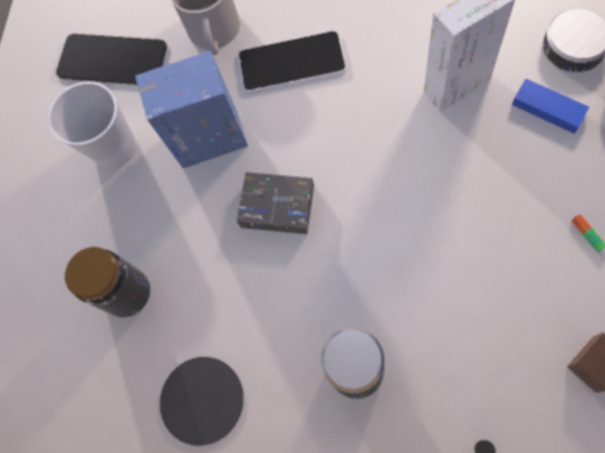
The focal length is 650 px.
- the spot at <16, 329> distance from lens (m): 0.850
- distance from camera to the phone at pixel <292, 61> (m): 0.917
- straight-line distance the can at pixel <576, 40> to the phone at pixel <292, 61> (m): 0.389
- the spot at <500, 392> distance from lens (m): 0.760
- the can at pixel <576, 40> camera distance (m): 0.847
- the battery at pixel <589, 233> z-depth (m): 0.790
